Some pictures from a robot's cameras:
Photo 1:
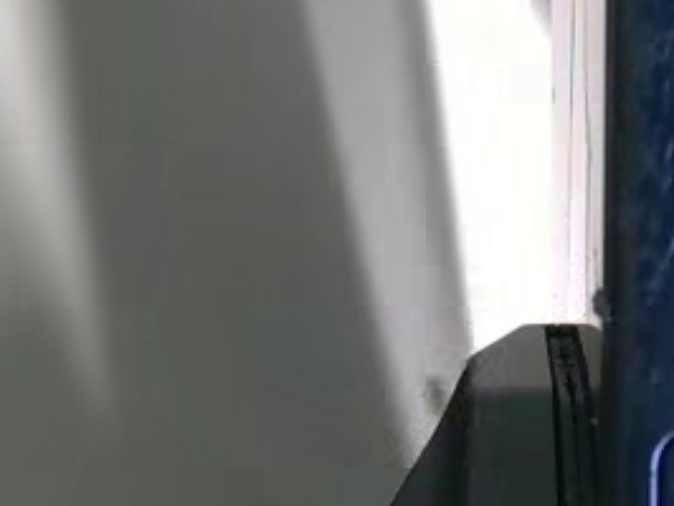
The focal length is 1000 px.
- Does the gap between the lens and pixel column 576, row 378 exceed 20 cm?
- nope
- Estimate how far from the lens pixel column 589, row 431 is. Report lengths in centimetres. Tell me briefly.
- 7.0 cm or so.
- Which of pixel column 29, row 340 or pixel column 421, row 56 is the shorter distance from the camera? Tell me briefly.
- Closer: pixel column 29, row 340
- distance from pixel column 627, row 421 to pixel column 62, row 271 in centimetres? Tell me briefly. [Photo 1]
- Looks like 6.2 cm.
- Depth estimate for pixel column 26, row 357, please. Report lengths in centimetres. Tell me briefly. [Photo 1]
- Maybe 9.6 cm.
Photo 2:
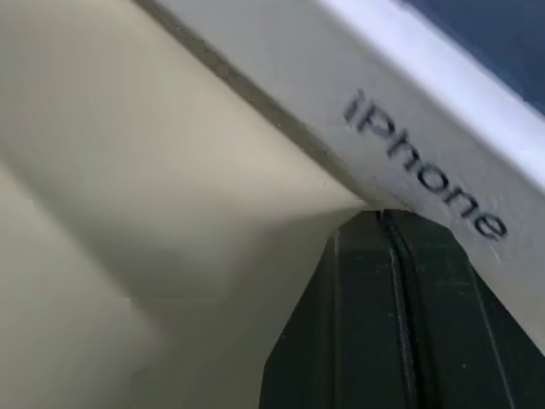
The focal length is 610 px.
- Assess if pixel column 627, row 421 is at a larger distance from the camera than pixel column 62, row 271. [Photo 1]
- nope
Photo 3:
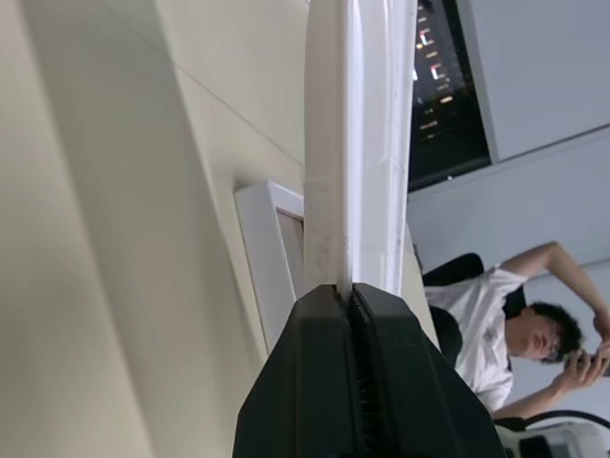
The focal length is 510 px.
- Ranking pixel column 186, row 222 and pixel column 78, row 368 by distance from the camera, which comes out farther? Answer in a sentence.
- Pixel column 186, row 222 lies farther out.
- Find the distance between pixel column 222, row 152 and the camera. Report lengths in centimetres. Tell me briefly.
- Somewhere near 27.8 cm.
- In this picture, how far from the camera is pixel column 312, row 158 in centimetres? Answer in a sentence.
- The depth is 11.1 cm.
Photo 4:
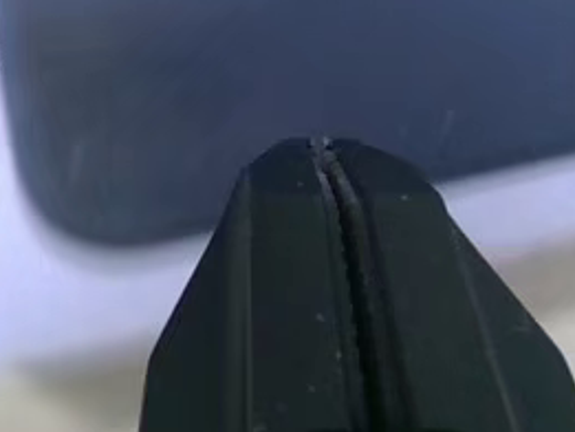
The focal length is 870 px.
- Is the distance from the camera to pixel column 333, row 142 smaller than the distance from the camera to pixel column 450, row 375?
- nope
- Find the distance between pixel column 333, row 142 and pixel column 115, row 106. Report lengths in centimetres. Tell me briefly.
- Best guess: 2.9 cm.
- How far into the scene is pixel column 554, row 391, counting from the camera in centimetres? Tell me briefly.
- 6.7 cm, roughly.
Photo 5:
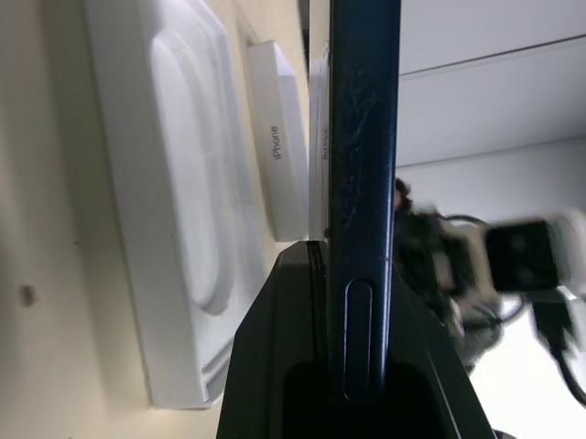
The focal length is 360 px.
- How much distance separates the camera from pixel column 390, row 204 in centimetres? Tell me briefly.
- About 5.8 cm from the camera.
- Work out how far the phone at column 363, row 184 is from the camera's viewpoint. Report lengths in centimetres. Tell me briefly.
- Roughly 5.7 cm from the viewpoint.
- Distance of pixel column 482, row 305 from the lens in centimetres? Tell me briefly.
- Around 21.3 cm.
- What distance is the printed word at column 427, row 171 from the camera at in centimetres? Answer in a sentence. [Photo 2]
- It's about 8.1 cm away.
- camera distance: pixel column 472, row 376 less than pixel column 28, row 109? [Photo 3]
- nope
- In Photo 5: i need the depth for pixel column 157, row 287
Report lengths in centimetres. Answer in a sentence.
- It's about 14.4 cm away.
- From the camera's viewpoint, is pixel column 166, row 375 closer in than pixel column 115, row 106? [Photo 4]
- yep
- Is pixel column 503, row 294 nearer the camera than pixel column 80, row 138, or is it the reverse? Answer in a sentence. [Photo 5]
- The closer one is pixel column 80, row 138.
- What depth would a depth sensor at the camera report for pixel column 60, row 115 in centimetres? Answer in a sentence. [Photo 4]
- I'd estimate 10.0 cm.
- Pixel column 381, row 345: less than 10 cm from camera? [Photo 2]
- yep
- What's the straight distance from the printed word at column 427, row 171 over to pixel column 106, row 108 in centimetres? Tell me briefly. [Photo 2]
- Somewhere around 5.0 cm.
